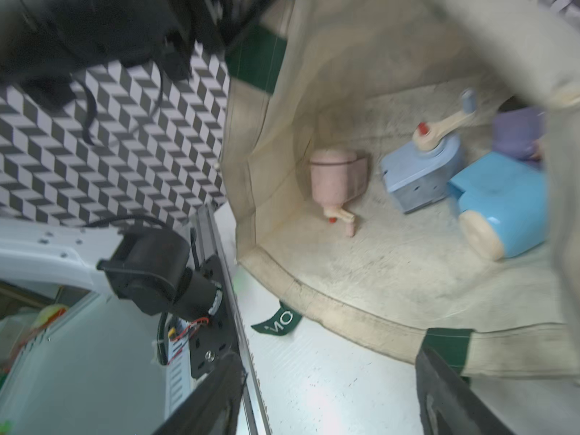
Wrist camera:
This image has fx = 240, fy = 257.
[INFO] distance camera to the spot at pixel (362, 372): 229 millimeters
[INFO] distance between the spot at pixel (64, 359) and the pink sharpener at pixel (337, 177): 565 millimeters
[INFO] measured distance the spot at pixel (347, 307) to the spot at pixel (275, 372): 105 millimeters
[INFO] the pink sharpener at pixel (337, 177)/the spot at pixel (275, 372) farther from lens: The pink sharpener at pixel (337, 177)
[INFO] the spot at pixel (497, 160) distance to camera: 216 millimeters
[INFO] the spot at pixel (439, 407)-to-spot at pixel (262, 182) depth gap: 257 millimeters
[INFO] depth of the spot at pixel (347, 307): 268 millimeters
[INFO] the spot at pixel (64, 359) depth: 453 millimeters
